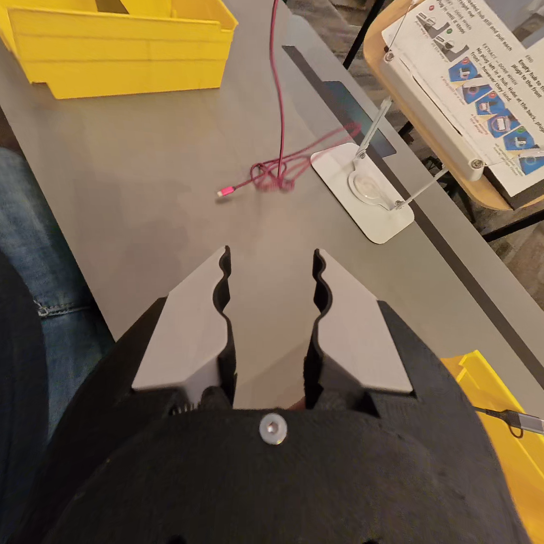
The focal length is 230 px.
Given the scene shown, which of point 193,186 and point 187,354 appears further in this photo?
point 193,186

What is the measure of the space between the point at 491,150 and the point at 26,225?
1.869ft

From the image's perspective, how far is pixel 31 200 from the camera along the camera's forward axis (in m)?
0.281

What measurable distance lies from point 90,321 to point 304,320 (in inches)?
10.69

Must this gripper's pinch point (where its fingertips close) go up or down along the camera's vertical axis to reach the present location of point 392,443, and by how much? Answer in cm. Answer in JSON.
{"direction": "down", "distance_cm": 5.0}

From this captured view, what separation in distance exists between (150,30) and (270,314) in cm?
41.3

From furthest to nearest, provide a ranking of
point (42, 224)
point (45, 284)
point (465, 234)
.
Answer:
point (465, 234) > point (42, 224) > point (45, 284)

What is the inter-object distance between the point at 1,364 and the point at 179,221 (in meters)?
0.220

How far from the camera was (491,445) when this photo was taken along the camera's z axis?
5.1 cm

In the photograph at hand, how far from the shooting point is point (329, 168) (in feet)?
1.516

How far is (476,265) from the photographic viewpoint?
20.22 inches

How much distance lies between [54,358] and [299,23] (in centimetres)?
96.6

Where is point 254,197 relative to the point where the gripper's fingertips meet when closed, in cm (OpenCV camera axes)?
(-2.9, -10.8, 22.4)

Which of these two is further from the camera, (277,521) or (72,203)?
(72,203)

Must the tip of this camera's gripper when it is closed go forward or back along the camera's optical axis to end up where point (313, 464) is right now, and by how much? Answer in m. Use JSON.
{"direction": "back", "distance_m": 0.108}

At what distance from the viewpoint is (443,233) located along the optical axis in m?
0.516

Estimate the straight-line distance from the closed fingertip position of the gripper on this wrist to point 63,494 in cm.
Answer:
12.9

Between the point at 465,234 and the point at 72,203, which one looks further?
the point at 465,234

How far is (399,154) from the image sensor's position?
22.81 inches

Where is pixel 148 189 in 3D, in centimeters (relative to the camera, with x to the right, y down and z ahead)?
(-17.3, -11.5, 31.9)

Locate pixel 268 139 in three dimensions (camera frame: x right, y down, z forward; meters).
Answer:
(-0.006, -0.255, 0.439)

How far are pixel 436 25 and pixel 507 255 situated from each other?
94.43 inches

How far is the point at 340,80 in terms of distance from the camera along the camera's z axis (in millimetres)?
620

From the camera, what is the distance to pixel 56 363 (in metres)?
0.240

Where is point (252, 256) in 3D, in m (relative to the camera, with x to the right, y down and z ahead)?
(-0.029, -0.023, 0.336)

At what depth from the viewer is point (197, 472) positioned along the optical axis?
4.3 centimetres

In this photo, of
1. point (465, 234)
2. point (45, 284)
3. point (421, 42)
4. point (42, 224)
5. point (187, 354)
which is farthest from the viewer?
point (465, 234)
